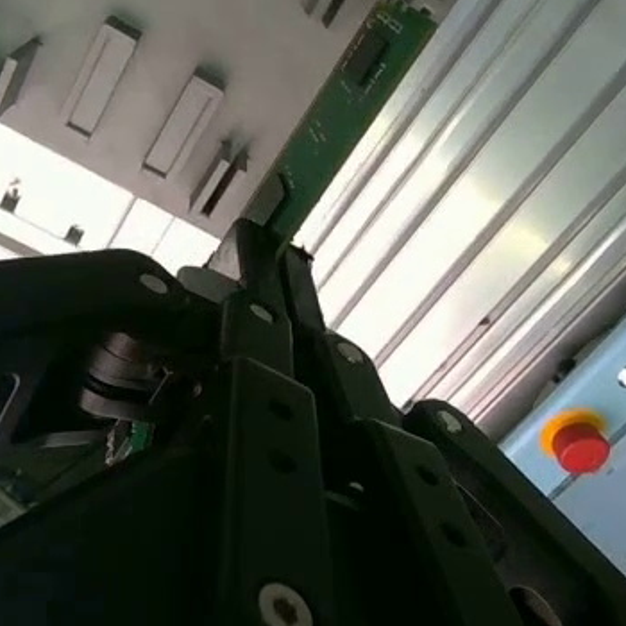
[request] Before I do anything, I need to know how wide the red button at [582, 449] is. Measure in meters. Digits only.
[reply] 0.031
